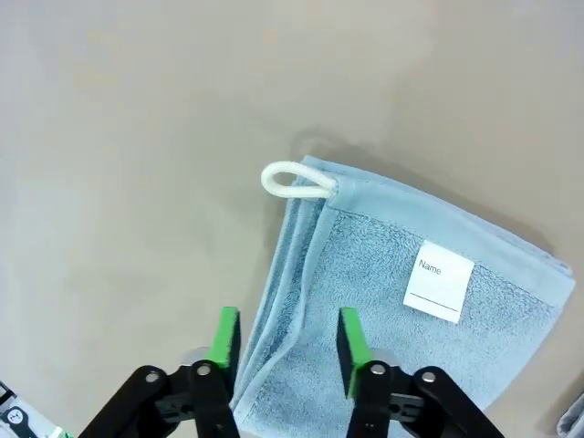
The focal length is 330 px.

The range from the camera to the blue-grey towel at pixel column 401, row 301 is 6 inches.
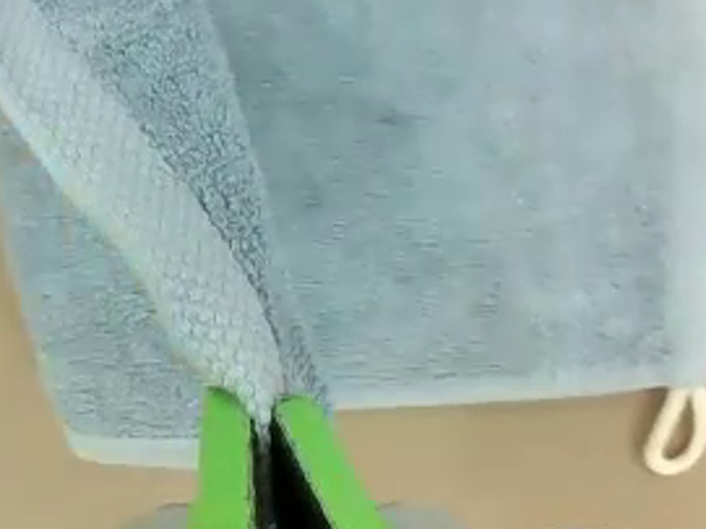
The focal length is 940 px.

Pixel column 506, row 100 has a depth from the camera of 10 inches.
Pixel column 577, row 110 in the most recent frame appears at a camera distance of 10 inches.
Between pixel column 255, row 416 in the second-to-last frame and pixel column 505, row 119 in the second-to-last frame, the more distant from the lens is pixel column 255, row 416 in the second-to-last frame.
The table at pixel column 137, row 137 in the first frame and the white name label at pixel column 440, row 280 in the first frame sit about 7 inches from each other.
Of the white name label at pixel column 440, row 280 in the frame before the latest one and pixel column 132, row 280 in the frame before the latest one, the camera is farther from pixel column 132, row 280 in the frame before the latest one.
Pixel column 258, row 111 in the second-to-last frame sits 6 inches from the camera.
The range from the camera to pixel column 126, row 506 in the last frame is 11 inches.
